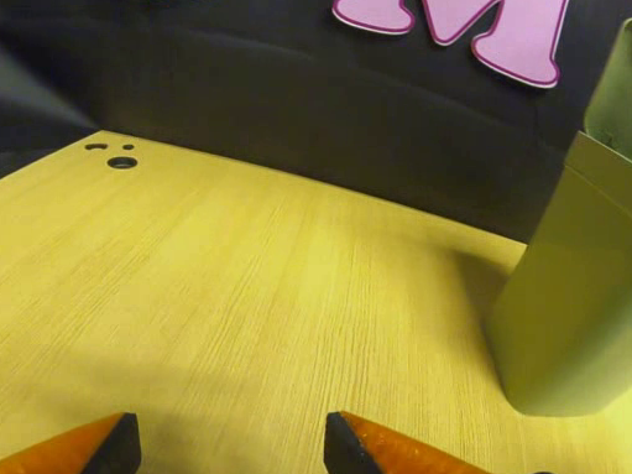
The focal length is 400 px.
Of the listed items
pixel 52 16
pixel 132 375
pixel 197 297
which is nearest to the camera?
pixel 132 375

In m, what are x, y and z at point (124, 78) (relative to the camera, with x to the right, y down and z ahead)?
(-0.322, -0.325, 0.589)

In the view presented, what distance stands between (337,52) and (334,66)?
0.025 meters

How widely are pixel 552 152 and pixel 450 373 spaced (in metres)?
0.450

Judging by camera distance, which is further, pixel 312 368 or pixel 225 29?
pixel 225 29

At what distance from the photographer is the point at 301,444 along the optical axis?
0.917ft

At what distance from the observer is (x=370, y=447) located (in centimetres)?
11.9

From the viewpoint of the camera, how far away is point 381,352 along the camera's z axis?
0.402 meters

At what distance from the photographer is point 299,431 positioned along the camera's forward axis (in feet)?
0.956

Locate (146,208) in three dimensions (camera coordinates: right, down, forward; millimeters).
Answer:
(-239, -48, 524)

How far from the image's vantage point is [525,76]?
0.508 metres

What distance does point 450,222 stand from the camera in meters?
0.756

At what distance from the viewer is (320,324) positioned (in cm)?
41.6

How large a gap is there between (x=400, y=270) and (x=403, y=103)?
0.289m

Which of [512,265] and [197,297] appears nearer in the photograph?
[197,297]

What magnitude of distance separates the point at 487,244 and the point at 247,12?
0.614 m

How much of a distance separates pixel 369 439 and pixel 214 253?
0.386 m

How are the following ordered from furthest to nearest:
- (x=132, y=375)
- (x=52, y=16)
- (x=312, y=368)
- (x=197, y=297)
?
(x=52, y=16) → (x=197, y=297) → (x=312, y=368) → (x=132, y=375)

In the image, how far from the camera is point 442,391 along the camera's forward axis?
37.1cm

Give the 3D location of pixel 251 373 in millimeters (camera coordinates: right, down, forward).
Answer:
(-54, 139, 333)

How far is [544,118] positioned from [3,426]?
801 millimetres

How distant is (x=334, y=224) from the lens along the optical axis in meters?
0.623
